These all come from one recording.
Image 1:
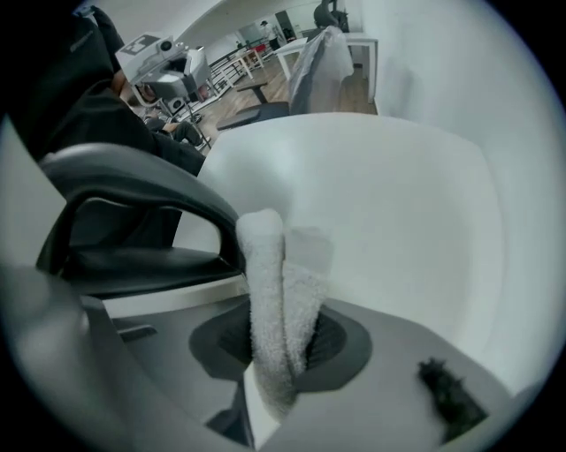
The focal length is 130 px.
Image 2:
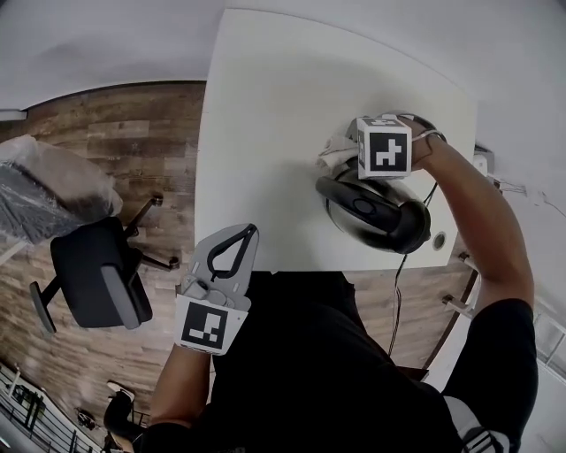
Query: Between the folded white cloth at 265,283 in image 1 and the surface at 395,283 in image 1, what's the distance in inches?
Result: 5.2 in
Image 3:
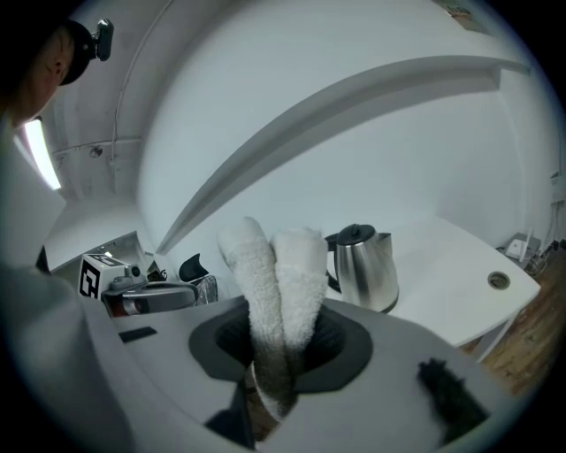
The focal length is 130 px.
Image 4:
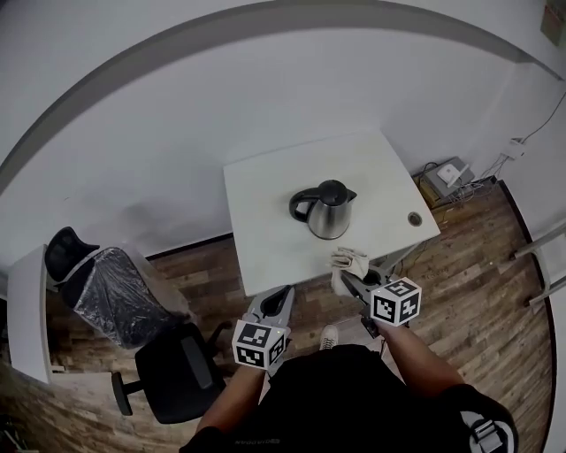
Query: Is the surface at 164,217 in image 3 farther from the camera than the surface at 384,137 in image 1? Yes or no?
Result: yes
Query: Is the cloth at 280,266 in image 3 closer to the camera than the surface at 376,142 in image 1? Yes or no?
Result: yes
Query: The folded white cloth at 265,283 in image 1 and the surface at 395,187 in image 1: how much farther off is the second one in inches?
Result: 2.4 in
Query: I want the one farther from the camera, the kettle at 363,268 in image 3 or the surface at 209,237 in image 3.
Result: the surface at 209,237 in image 3
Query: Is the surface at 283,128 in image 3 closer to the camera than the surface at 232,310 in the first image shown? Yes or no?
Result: no
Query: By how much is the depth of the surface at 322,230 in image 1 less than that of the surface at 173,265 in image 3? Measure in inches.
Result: 83.9 in
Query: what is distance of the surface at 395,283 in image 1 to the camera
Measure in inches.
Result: 4.2 in
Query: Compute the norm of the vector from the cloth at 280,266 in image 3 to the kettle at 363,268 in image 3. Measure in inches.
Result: 9.7 in
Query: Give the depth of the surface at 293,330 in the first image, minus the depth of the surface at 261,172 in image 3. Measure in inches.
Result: -27.1 in
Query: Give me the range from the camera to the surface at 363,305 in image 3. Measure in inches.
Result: 10.0 in
